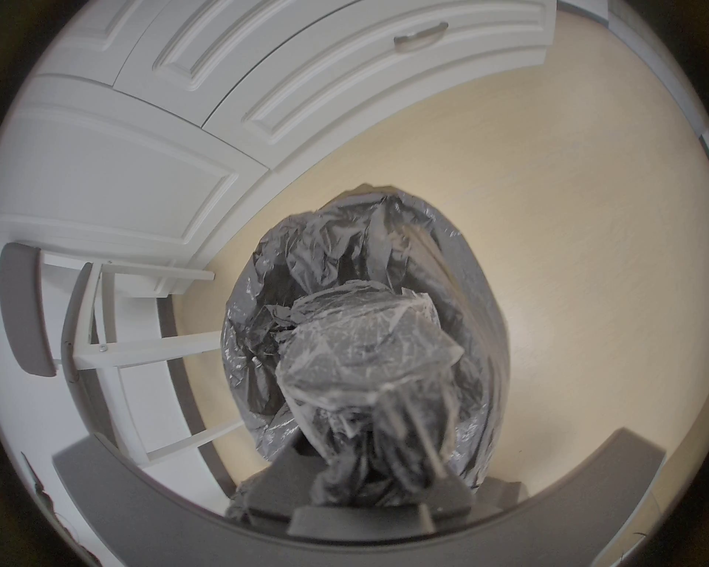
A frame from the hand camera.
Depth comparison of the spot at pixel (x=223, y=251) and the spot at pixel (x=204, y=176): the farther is the spot at pixel (x=223, y=251).
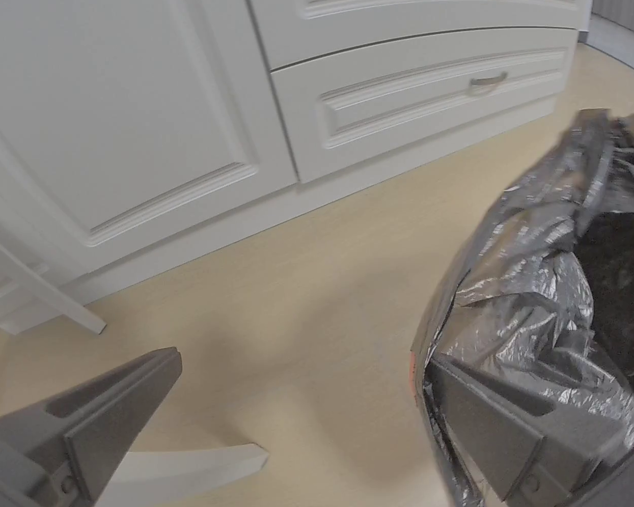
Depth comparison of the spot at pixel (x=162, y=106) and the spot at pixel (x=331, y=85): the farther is the spot at pixel (x=331, y=85).
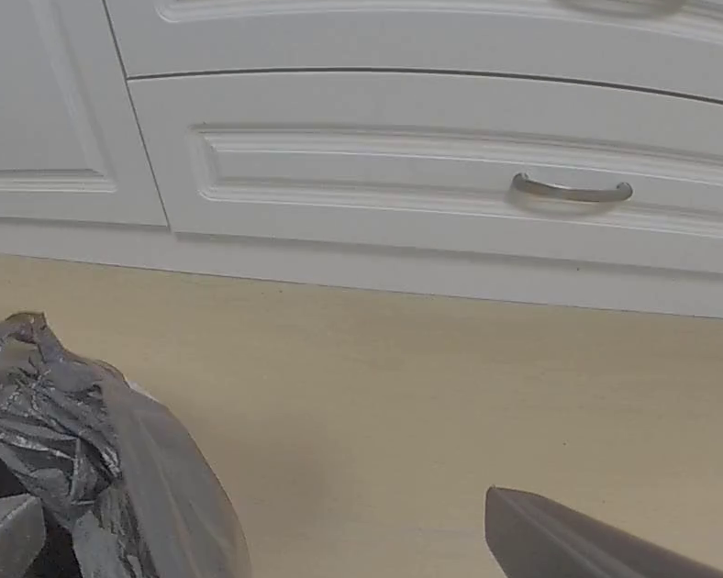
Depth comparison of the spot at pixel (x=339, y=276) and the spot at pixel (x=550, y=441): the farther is the spot at pixel (x=339, y=276).
